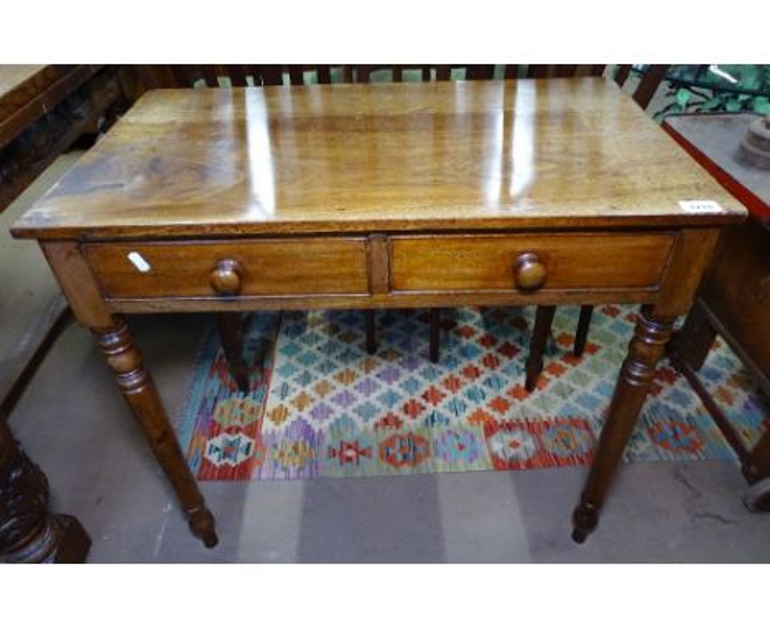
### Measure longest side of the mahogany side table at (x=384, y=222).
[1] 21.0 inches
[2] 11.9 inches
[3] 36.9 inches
[3]

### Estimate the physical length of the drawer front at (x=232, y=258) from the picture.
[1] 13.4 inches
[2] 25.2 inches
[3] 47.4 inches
[1]

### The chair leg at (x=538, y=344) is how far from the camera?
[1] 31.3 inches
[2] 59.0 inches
[2]

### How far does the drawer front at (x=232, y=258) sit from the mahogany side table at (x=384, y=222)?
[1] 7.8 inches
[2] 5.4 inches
[1]

